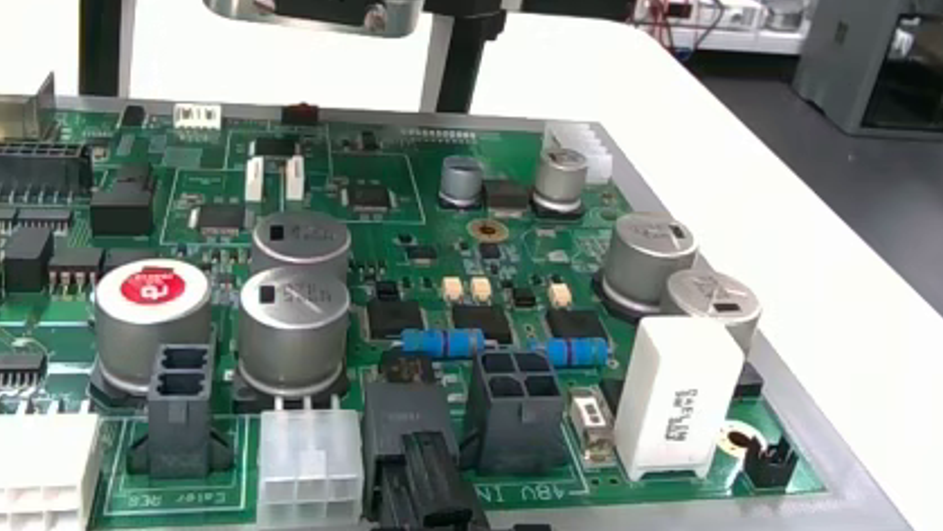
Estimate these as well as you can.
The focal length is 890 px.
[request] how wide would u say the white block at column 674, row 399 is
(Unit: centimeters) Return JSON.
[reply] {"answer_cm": 1.6}
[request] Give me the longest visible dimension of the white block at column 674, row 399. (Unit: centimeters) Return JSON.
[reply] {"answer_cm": 2.6}
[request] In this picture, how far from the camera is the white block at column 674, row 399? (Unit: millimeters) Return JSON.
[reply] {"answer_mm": 136}
